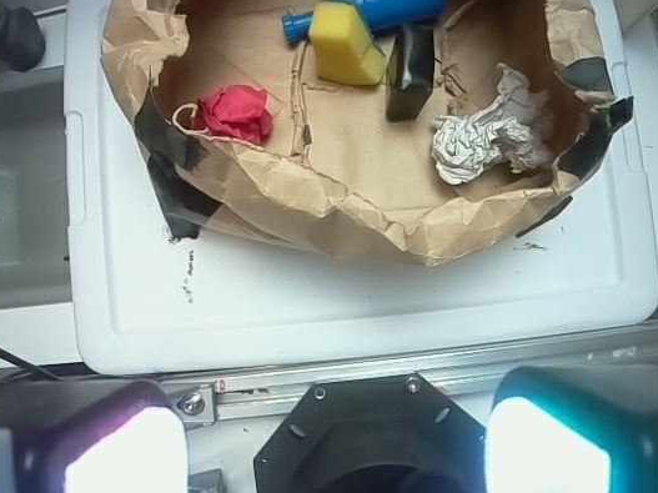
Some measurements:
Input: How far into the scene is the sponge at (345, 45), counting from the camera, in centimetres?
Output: 24.8 cm
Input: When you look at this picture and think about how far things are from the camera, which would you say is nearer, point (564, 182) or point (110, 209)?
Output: Point (564, 182)
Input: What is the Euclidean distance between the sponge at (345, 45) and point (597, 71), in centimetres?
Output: 13.7 cm
